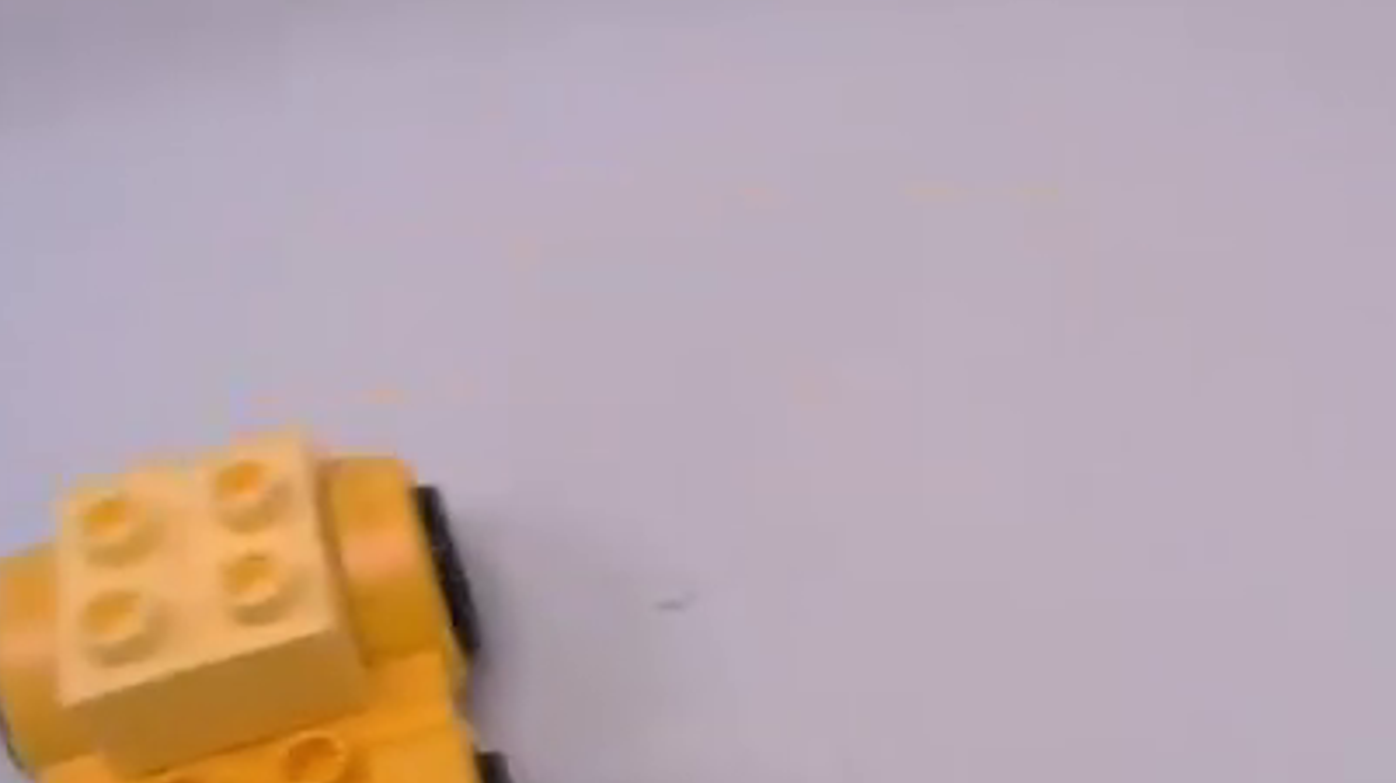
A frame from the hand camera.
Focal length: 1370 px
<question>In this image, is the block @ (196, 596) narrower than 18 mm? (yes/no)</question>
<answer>No.</answer>
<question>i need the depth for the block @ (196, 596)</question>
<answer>Approximately 7 in.</answer>
